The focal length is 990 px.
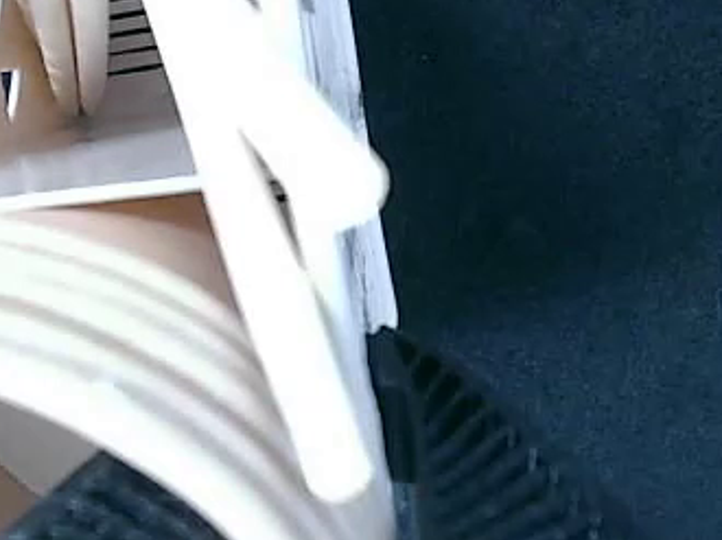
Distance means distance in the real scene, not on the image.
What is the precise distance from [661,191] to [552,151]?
0.027 meters

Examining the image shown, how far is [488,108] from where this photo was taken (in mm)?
225

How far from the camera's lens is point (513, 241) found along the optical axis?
0.235 metres

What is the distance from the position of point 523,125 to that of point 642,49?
0.031 meters

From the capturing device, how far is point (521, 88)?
0.223m

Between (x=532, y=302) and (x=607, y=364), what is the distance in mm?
24

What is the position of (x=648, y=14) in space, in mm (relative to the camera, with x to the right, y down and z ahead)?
(64, -57, 216)

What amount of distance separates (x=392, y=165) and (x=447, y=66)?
0.026 metres

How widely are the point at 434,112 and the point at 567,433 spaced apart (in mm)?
87

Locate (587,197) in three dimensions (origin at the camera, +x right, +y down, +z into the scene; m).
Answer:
(0.053, -0.017, 0.230)

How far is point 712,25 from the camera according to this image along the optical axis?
21.6cm

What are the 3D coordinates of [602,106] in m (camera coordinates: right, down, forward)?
(0.055, -0.037, 0.223)

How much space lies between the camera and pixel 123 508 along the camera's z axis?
3.66 inches

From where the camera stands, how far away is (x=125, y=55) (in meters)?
0.227

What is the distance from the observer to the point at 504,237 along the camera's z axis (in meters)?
0.234

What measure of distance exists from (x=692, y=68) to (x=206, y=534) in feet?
0.562

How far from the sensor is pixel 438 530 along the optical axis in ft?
0.315

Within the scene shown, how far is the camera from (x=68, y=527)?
9.0cm
